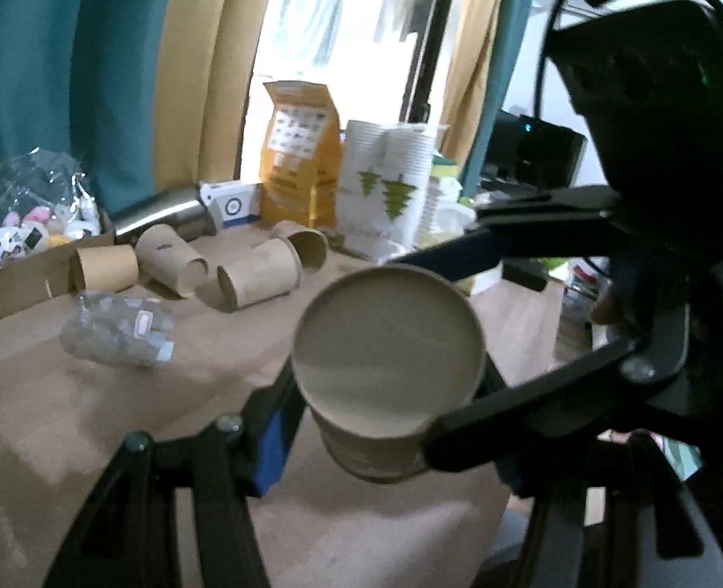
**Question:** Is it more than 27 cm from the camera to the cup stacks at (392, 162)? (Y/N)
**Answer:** Y

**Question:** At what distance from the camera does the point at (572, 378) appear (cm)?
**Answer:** 5.8 cm

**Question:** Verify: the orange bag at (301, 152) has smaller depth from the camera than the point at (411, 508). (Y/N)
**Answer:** N

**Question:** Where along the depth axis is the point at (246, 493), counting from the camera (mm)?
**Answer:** 66 mm

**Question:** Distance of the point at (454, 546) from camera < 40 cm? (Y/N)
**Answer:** Y

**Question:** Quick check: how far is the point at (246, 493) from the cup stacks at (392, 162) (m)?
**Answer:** 0.451 m

